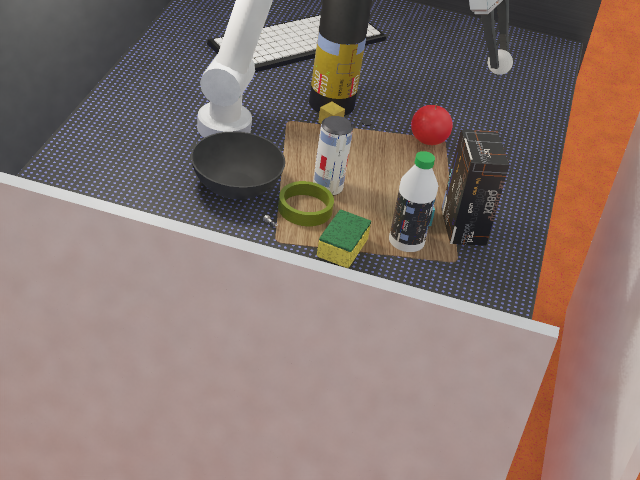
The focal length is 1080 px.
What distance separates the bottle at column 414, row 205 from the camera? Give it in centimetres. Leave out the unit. 169
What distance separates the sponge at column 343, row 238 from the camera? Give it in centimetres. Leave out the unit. 169
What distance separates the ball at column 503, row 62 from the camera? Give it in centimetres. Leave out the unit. 170
